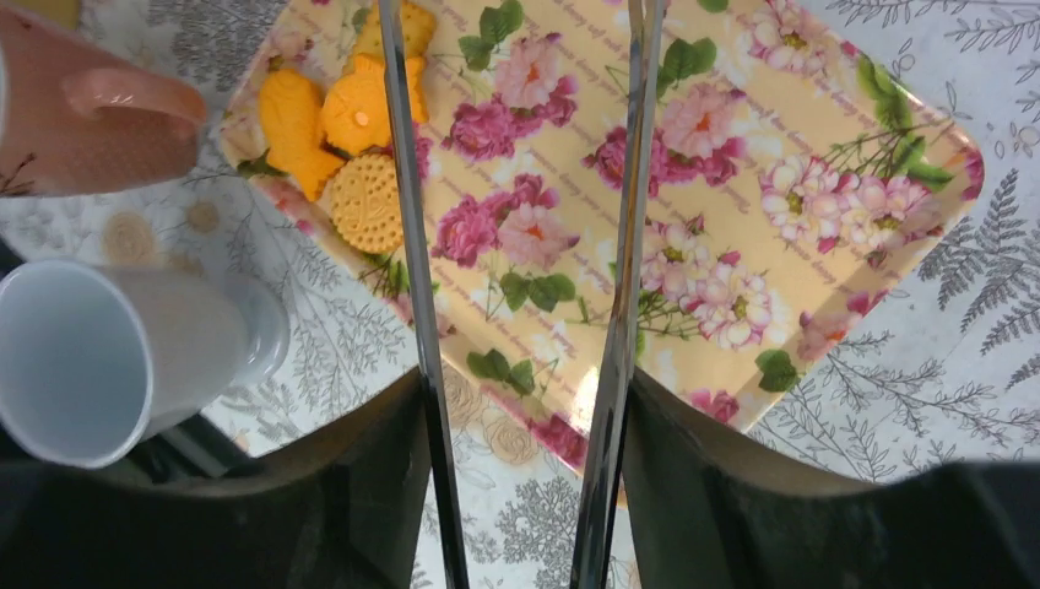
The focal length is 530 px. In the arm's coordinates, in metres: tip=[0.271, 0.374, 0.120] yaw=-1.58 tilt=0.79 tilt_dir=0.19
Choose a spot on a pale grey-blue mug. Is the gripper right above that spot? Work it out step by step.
Pale grey-blue mug: at (98, 356)
Spot straight below the gripper: (571, 315)
Error right in the picture ≈ -0.216 m
Error up in the picture ≈ -0.017 m
Picture right, in the arm's axes = (cos(yaw), sin(yaw)) = (cos(-1.58), sin(-1.58)) = (-0.009, -1.000)
Picture up, in the arm's axes = (-sin(yaw), cos(yaw)) = (1.000, -0.009)
Move = error right × picture right + error up × picture up = -0.216 × (-0.009, -1.000) + (-0.017) × (1.000, -0.009) = (-0.015, 0.216) m
Target = tip + move = (0.271, 0.374) + (-0.015, 0.216) = (0.256, 0.590) m
Distance to move = √((-0.015)² + 0.216²) = 0.217 m
Lined up (within 0.02 m)? 0.217 ≥ 0.02, so no
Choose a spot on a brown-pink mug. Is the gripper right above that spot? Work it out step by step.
Brown-pink mug: at (72, 117)
Spot straight below the gripper: (571, 315)
Error right in the picture ≈ -0.195 m
Error up in the picture ≈ 0.087 m
Picture right, in the arm's axes = (cos(yaw), sin(yaw)) = (cos(-1.58), sin(-1.58)) = (-0.009, -1.000)
Picture up, in the arm's axes = (-sin(yaw), cos(yaw)) = (1.000, -0.009)
Move = error right × picture right + error up × picture up = -0.195 × (-0.009, -1.000) + 0.087 × (1.000, -0.009) = (0.089, 0.194) m
Target = tip + move = (0.271, 0.374) + (0.089, 0.194) = (0.360, 0.568) m
Distance to move = √(0.089² + 0.194²) = 0.213 m
Lined up (within 0.02 m)? 0.213 ≥ 0.02, so no
